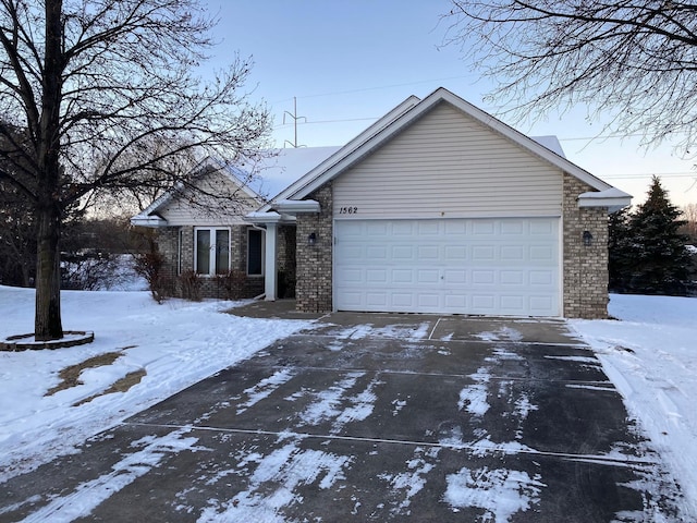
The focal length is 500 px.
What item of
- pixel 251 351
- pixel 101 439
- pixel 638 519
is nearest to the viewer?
pixel 638 519

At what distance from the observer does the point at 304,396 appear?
6.06 m

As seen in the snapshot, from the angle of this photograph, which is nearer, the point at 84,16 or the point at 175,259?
the point at 84,16

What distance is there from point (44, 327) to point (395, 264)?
7.84 meters

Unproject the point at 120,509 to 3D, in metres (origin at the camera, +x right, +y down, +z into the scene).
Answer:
(-1.56, 1.69, 3.39)

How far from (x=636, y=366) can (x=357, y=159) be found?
26.6ft

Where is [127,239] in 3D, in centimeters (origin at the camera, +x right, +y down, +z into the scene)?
(-1427, -144, 3216)

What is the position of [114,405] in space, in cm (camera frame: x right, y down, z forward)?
(-269, 166, 572)

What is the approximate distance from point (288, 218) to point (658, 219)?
22.2m

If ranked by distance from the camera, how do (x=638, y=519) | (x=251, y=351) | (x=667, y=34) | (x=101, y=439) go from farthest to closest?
(x=251, y=351), (x=667, y=34), (x=101, y=439), (x=638, y=519)

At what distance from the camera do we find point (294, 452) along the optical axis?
4.34 metres

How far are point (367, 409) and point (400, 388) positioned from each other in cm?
91

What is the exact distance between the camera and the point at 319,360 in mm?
7953

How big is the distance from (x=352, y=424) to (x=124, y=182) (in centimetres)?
633

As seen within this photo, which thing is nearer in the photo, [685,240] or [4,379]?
[4,379]

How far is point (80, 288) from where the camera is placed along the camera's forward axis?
27016 mm

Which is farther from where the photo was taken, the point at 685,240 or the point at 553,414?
the point at 685,240

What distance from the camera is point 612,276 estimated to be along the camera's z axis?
2905 cm

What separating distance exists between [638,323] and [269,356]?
28.2 feet

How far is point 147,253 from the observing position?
17.0 m

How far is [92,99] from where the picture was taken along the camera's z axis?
888cm

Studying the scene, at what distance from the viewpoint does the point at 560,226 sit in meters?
11.9

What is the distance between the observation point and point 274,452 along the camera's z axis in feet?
14.3
